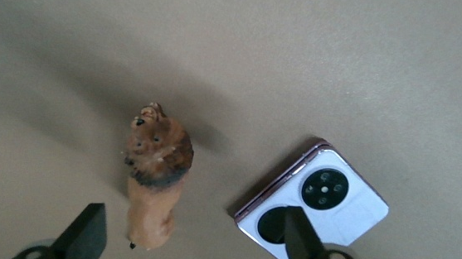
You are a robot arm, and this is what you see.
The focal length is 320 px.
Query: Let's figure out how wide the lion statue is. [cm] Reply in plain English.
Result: Close to 2.6 cm.
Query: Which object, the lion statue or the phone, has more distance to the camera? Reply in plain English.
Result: The phone is further.
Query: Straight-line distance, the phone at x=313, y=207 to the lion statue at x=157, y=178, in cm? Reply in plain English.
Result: Close to 11.8 cm.
